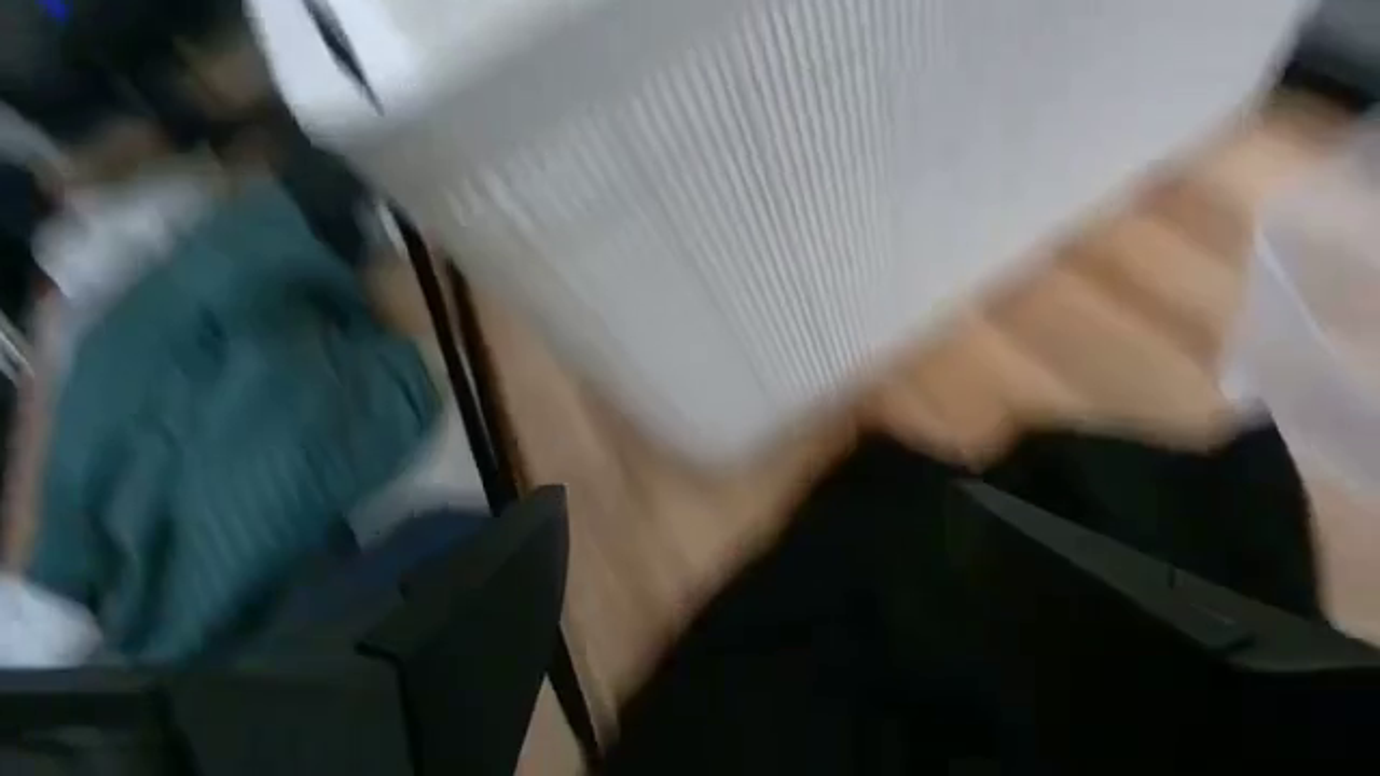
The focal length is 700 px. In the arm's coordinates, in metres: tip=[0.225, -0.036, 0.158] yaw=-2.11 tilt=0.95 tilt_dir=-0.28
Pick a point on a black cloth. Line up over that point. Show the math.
Black cloth: pixel (816, 680)
Spot straight below the gripper: (888, 676)
Gap right in the picture ≈ -0.026 m
Gap up in the picture ≈ 0.001 m
Picture right, in the arm's axes = (cos(yaw), sin(yaw)) = (cos(-2.11), sin(-2.11)) = (-0.513, -0.858)
Picture up, in the arm's axes = (-sin(yaw), cos(yaw)) = (0.858, -0.513)
Move = gap right × picture right + gap up × picture up = -0.026 × (-0.513, -0.858) + 0.001 × (0.858, -0.513) = (0.014, 0.022) m
Goal = tip + move = (0.225, -0.036) + (0.014, 0.022) = (0.239, -0.014) m
Length of the move = √(0.014² + 0.022²) = 0.026 m
Lined up already (within 0.02 m)? 0.026 ≥ 0.02, so no
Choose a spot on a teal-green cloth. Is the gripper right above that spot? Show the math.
Teal-green cloth: pixel (251, 406)
Spot straight below the gripper: (888, 676)
Gap right in the picture ≈ -0.243 m
Gap up in the picture ≈ 0.105 m
Picture right, in the arm's axes = (cos(yaw), sin(yaw)) = (cos(-2.11), sin(-2.11)) = (-0.513, -0.858)
Picture up, in the arm's axes = (-sin(yaw), cos(yaw)) = (0.858, -0.513)
Move = gap right × picture right + gap up × picture up = -0.243 × (-0.513, -0.858) + 0.105 × (0.858, -0.513) = (0.215, 0.155) m
Goal = tip + move = (0.225, -0.036) + (0.215, 0.155) = (0.440, 0.119) m
Length of the move = √(0.215² + 0.155²) = 0.265 m
Lined up (within 0.02 m)? 0.265 ≥ 0.02, so no
